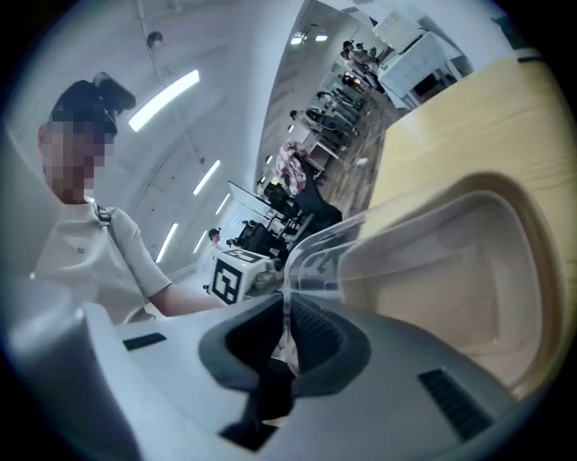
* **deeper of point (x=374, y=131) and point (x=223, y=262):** Point (x=374, y=131)
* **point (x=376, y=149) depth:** 172 cm
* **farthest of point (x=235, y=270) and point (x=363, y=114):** Point (x=363, y=114)
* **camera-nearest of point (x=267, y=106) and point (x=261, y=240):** Point (x=261, y=240)
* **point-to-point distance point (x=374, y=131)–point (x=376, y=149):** 76 cm
